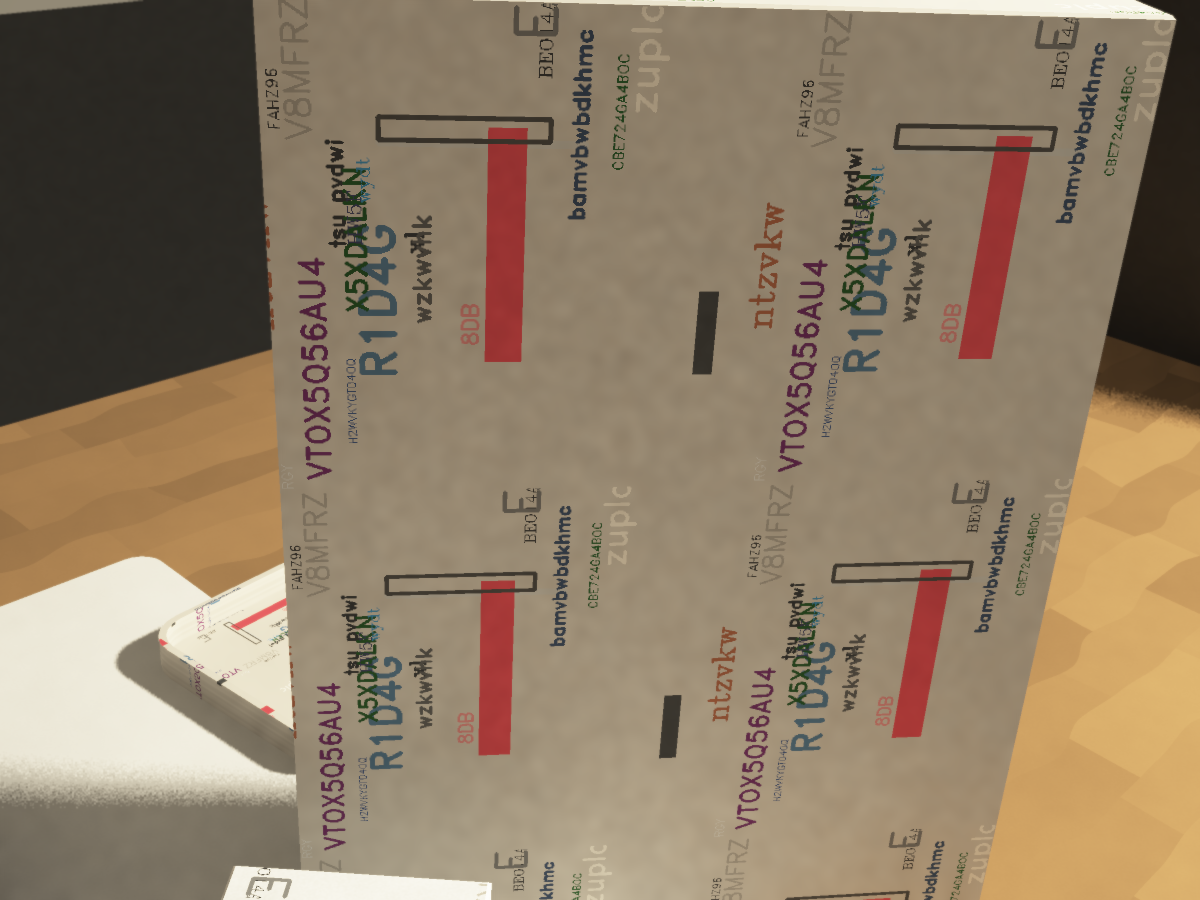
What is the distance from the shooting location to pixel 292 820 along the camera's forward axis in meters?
0.474

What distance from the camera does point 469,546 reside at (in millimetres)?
364

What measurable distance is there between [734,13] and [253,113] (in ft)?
12.135

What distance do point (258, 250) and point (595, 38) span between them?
2676 millimetres

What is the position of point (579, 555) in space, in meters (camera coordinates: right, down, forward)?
(-0.005, 0.027, 0.370)

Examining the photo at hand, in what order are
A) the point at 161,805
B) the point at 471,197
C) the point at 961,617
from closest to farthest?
the point at 471,197, the point at 961,617, the point at 161,805

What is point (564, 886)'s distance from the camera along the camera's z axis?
42.0 centimetres

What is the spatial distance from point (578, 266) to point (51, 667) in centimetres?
31.1

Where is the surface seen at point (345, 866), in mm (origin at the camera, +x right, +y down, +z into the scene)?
(-71, 116, 406)

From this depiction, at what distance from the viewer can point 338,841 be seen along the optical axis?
15.81 inches

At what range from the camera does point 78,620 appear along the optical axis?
56.9 centimetres

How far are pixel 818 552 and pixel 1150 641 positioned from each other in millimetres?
281

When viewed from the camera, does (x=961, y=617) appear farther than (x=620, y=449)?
Yes

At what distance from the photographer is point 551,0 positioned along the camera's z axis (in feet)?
1.006

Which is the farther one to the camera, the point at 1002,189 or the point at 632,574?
the point at 632,574

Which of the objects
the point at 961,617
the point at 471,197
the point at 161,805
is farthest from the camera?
the point at 161,805

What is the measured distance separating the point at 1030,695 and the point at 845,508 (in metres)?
0.227

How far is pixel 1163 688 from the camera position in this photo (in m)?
0.568

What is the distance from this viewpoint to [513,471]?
0.356 metres

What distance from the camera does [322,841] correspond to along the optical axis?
15.78 inches

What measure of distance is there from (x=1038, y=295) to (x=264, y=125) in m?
0.185

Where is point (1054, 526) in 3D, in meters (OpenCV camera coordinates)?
(0.119, 0.020, 0.384)
